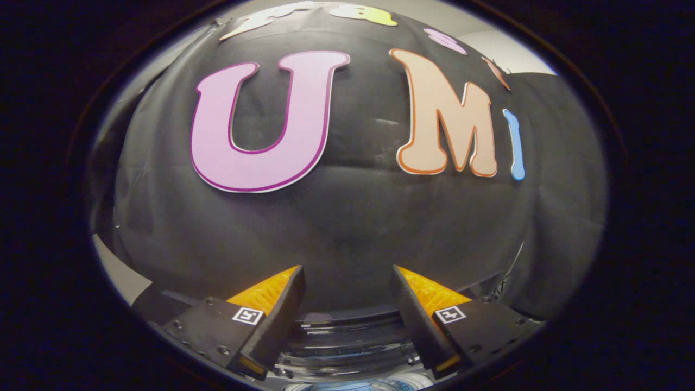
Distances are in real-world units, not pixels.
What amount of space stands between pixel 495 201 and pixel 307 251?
46.7 centimetres

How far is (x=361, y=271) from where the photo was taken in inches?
11.90

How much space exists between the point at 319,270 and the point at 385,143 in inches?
10.61

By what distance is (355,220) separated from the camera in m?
0.28

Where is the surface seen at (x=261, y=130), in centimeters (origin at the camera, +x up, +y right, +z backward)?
(12.9, -14.0, -23.2)

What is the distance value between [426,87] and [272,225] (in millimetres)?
411

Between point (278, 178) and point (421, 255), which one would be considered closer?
point (278, 178)

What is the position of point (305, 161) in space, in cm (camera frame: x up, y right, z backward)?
(7.1, -6.7, -25.2)

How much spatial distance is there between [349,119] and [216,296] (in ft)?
1.62

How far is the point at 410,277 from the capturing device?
4.80 inches

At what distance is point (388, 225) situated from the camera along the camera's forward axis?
0.30m

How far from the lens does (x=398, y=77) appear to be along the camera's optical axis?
250 mm

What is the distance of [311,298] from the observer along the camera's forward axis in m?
0.29

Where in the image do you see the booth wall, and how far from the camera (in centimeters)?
(348, 217), 28.0 centimeters

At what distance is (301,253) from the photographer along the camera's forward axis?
0.904ft

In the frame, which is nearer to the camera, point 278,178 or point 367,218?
point 278,178

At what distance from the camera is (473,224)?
34.2 cm

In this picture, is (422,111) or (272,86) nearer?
(272,86)

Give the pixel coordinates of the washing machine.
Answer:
(348,347)
